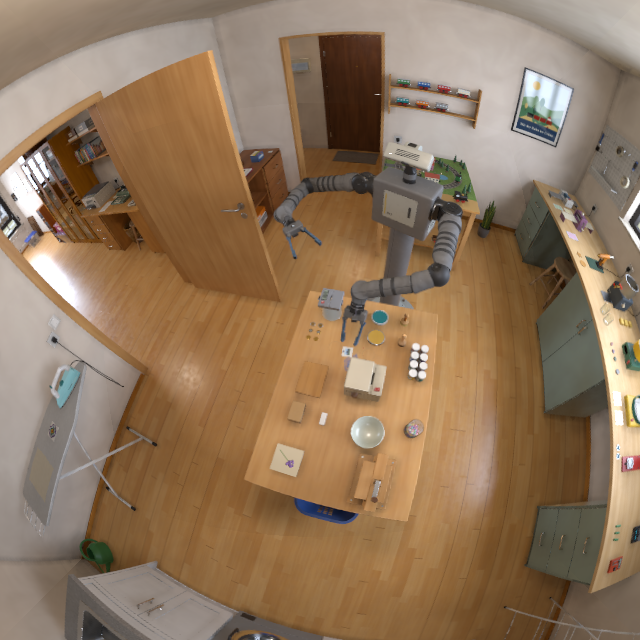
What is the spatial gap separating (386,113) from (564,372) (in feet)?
9.280

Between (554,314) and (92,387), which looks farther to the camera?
(554,314)

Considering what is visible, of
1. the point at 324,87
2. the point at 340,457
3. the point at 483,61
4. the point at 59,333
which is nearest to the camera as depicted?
the point at 340,457

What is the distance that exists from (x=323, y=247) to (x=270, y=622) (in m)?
3.343

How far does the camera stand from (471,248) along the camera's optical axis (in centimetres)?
266.5

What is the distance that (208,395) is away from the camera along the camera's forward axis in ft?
6.695

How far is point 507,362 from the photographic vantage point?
6.404 ft

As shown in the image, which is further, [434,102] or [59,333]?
[434,102]

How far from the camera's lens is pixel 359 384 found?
43.45 inches

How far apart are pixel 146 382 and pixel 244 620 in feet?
6.939

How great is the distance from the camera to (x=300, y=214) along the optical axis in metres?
3.152

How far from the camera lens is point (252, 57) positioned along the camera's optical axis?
1860 mm

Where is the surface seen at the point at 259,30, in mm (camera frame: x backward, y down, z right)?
(-1579, -2830, -591)

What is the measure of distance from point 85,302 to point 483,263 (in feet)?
16.199

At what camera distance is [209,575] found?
1.261 metres

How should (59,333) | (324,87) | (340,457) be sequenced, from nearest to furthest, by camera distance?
(340,457), (59,333), (324,87)

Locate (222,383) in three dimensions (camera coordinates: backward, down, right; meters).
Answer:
(-2.090, 0.511, -0.785)

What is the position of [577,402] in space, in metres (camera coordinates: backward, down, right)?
(-1.365, 0.620, 1.934)

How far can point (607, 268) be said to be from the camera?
1.398 m

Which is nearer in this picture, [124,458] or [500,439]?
[500,439]

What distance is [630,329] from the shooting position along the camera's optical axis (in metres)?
1.095

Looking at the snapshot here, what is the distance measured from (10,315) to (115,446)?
1473 mm

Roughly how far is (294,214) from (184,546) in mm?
3517
